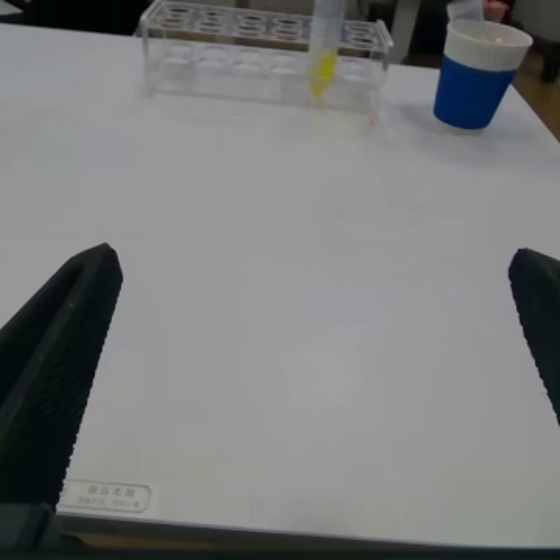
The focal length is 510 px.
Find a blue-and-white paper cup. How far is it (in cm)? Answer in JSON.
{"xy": [487, 45], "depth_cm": 44.3}
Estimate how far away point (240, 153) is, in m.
0.445
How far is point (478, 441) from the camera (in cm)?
25.7
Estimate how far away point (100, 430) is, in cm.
24.2
